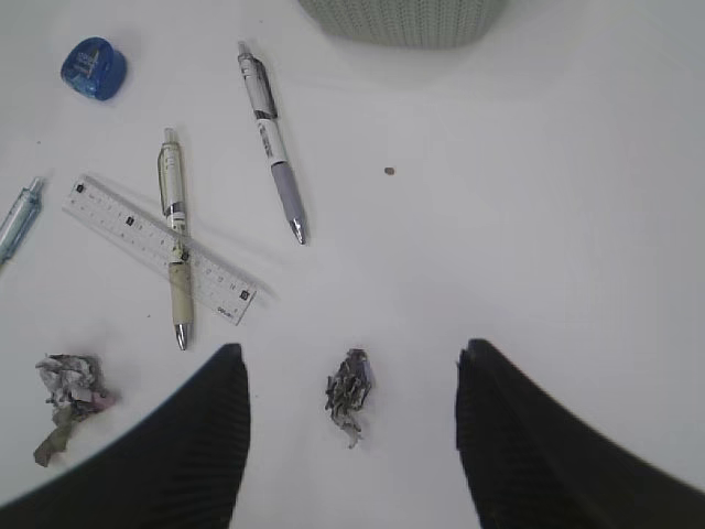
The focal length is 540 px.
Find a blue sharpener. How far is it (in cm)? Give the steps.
Position in the image: (94, 68)
Edges: (80, 92), (110, 46)
Span in the image = sqrt((110 - 80)^2 + (92 - 46)^2) = 55 px
True span ≈ 3.8 cm
Depth = focal length * true span / span in the image = 540 * 3.8 / 55 = 37.3 cm
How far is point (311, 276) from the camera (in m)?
0.343
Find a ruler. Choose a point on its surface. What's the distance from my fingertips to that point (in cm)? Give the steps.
Where the fingertips would meet: pixel (349, 357), depth ≈ 12.1 cm
Ruler: pixel (221, 287), depth ≈ 33.3 cm
Forward = object depth - fingertip depth = 33.3 - 12.1 = 21.2 cm
Right of the fingertips ≈ -8.1 cm
Down from the fingertips ≈ 0.1 cm
Total distance = sqrt(forward^2 + right^2 + down^2) = sqrt(21.2^2 + (-8.1)^2 + 0.1^2) = 22.7 cm
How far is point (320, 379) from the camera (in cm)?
33.0
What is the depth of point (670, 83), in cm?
32.9
